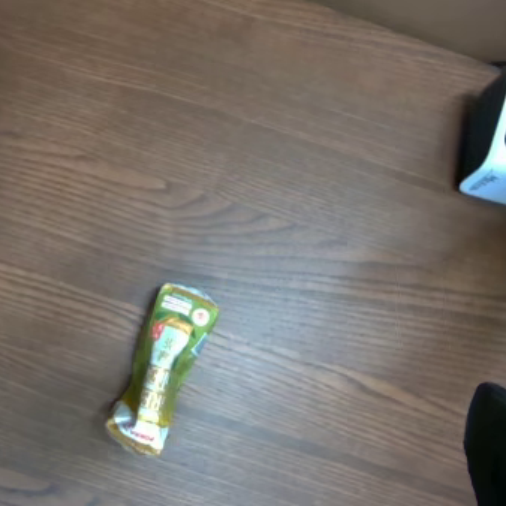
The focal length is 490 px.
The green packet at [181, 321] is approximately 1.8 inches in width.
